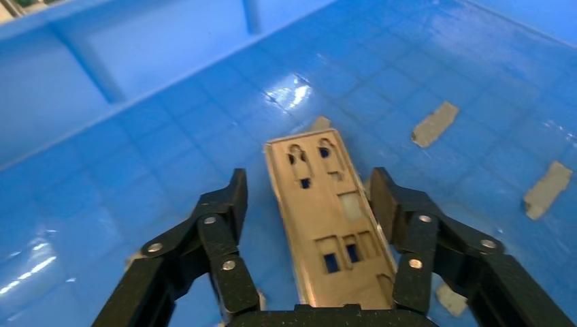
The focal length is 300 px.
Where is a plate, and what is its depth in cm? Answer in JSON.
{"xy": [333, 225], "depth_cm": 14.6}
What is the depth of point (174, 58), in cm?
20.9
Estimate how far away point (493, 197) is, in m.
0.17
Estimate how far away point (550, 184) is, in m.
0.17
